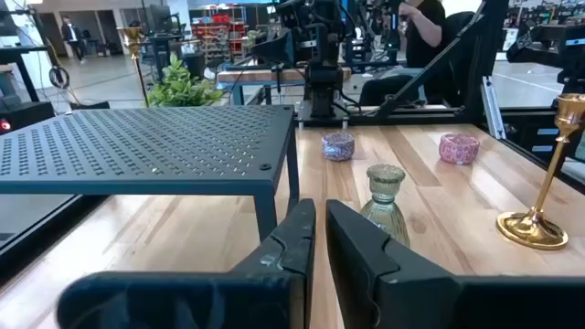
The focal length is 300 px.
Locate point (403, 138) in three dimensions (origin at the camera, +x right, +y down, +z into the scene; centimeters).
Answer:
(24.4, -6.6, 66.2)

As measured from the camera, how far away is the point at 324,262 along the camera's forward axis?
1.065ft

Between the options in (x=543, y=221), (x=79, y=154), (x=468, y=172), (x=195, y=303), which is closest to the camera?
(x=195, y=303)

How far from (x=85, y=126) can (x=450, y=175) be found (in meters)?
0.54

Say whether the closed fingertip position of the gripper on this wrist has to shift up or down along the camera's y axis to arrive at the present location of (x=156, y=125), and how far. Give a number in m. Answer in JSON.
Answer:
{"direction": "up", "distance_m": 0.069}

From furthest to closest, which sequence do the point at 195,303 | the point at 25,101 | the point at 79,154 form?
the point at 25,101, the point at 79,154, the point at 195,303

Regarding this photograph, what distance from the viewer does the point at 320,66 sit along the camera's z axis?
66.8 centimetres

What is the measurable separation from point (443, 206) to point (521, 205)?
108 millimetres

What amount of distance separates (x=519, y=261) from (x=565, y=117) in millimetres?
154

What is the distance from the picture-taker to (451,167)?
20.68 inches

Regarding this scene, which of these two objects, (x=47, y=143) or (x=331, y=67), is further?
(x=331, y=67)

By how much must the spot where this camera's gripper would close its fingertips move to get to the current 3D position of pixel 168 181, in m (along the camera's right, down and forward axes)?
(-0.102, -0.009, 0.106)

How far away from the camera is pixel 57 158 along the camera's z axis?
0.26 meters

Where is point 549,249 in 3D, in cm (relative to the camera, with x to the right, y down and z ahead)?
(28.7, 9.2, 32.9)

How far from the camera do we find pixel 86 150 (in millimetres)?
276

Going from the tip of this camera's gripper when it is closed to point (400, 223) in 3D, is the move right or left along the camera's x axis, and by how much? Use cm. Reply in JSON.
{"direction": "right", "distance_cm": 10.9}

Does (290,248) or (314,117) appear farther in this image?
(314,117)

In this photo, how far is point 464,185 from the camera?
1.530 ft

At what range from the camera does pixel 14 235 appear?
0.35 metres

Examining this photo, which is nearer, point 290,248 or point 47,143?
point 290,248

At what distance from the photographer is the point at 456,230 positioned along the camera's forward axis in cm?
36.6

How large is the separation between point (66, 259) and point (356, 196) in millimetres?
381

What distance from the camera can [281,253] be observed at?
66 millimetres

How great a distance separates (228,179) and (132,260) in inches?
8.17

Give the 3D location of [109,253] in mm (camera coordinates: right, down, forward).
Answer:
(-219, 101, 347)

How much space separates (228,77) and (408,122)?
122.6 centimetres

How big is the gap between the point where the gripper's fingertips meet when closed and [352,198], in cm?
34.4
